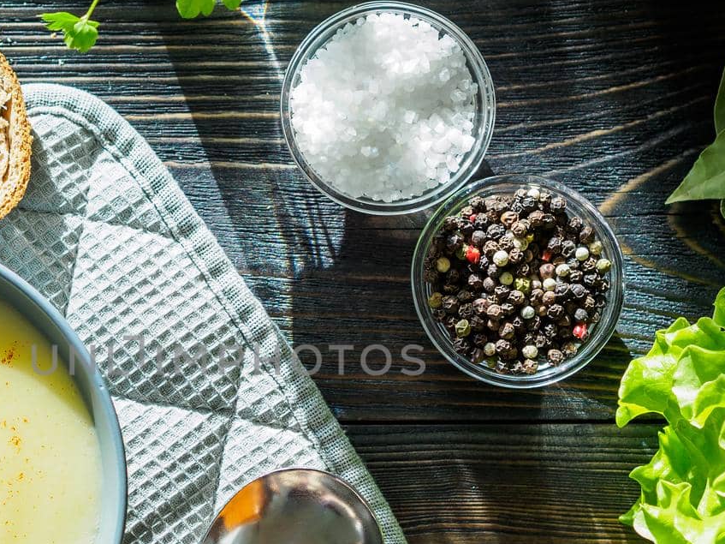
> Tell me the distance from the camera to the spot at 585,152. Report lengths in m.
0.409
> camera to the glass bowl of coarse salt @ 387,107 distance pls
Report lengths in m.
0.391
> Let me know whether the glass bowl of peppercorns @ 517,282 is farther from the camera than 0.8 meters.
no
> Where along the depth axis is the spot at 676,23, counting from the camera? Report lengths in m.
0.412
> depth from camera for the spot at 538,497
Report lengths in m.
0.407
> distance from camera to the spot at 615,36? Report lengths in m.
0.410
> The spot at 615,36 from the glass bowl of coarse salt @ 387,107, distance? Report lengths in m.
0.079
